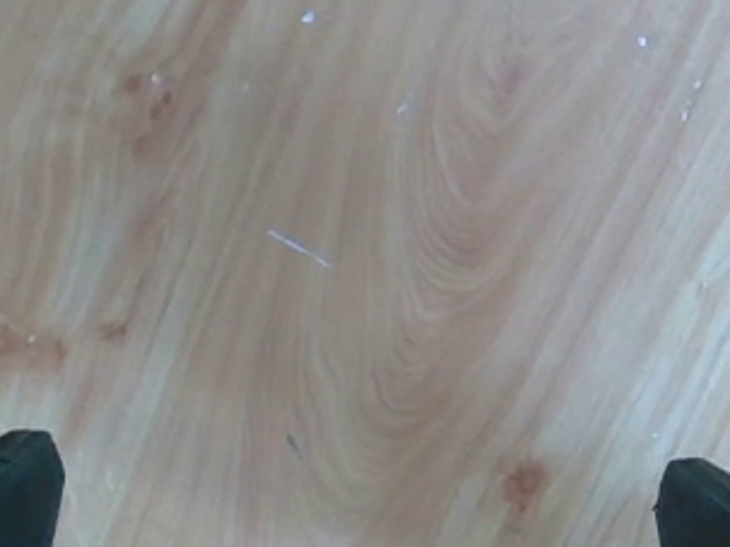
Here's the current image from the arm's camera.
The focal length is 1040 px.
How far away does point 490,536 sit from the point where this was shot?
roughly 336 millimetres
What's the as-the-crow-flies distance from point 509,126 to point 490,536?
roughly 132 millimetres
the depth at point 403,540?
roughly 338 millimetres
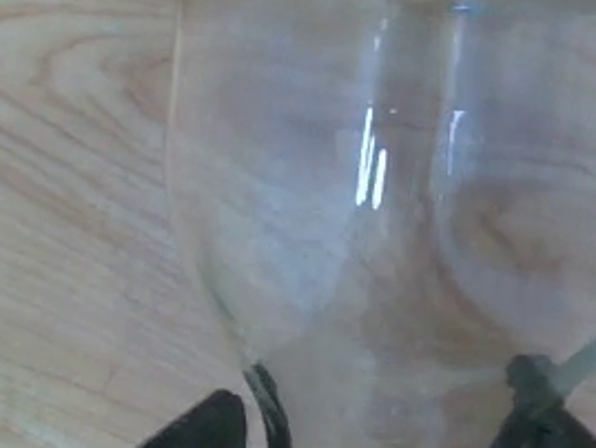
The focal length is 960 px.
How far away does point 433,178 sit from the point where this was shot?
roughly 114 millimetres
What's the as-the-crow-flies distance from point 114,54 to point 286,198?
roughly 98 millimetres
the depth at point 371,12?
roughly 111 millimetres
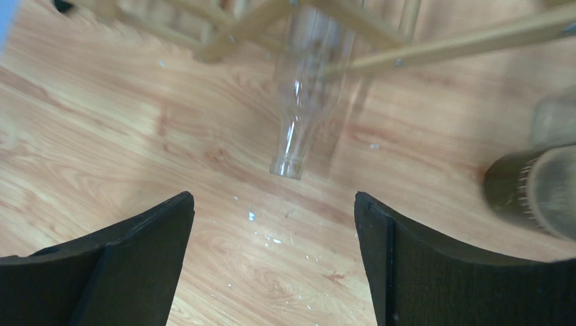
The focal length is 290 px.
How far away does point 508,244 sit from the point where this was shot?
roughly 283 millimetres
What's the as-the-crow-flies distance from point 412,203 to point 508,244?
roughly 95 millimetres
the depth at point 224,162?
roughly 357 millimetres
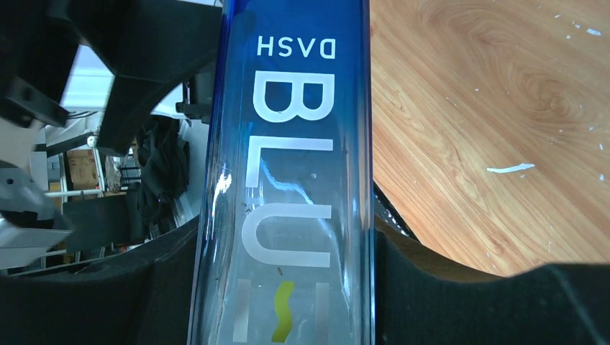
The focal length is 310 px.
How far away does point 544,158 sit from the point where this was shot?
roughly 235 millimetres
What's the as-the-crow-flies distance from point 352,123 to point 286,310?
roughly 65 millimetres
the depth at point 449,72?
roughly 288 millimetres
